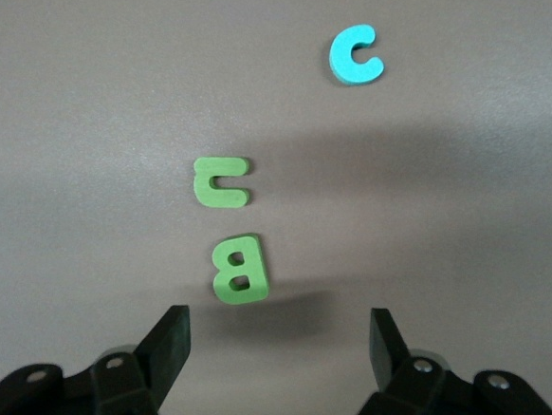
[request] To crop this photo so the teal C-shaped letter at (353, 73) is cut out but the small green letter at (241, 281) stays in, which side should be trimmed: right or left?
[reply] right
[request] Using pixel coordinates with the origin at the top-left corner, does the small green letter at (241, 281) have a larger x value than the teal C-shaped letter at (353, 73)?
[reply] no
